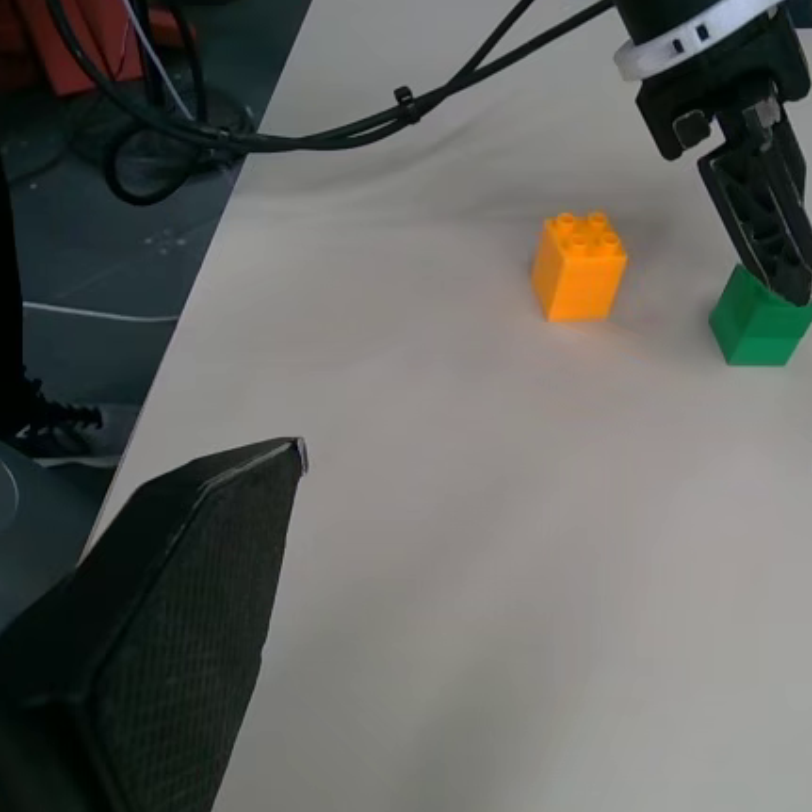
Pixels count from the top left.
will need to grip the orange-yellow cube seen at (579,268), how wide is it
4.4 centimeters
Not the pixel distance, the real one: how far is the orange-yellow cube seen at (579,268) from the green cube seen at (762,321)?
8.5 centimeters
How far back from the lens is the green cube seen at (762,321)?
33.2 centimeters
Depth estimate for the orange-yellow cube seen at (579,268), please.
32.7 centimeters
